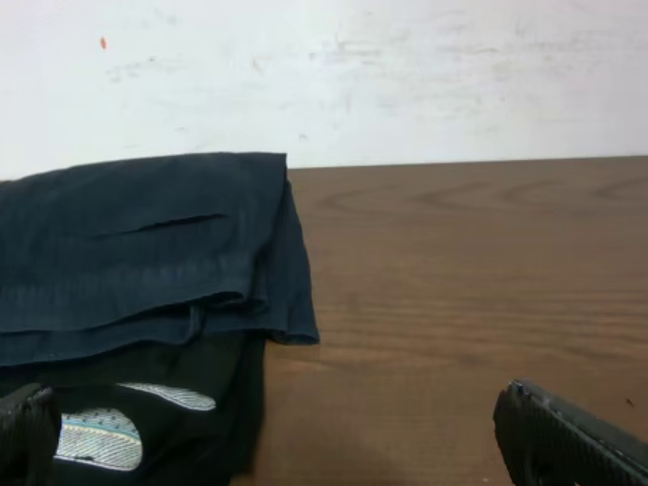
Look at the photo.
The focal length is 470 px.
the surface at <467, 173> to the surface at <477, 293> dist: 24 centimetres
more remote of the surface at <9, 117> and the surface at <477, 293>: the surface at <9, 117>
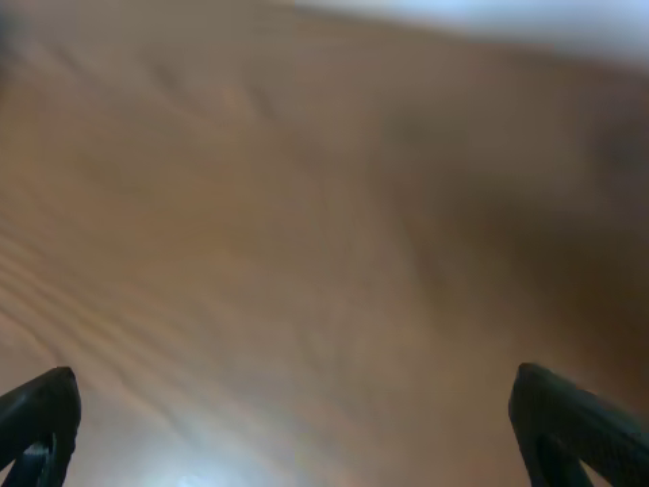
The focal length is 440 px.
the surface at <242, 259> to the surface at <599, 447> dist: 25 centimetres
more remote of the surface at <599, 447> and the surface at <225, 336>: the surface at <225, 336>
